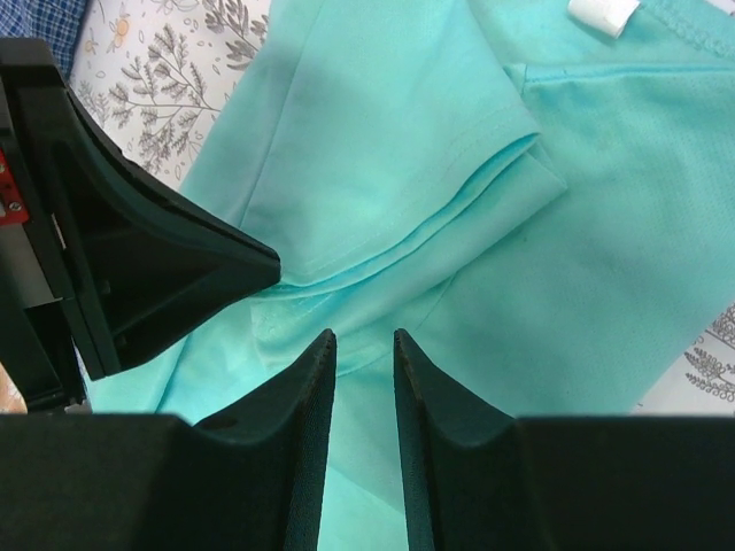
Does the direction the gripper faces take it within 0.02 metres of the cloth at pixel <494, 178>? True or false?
False.
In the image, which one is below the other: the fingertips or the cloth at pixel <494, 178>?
The fingertips.
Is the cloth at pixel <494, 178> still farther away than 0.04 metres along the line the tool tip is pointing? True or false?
True.
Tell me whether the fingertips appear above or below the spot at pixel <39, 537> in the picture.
Above.
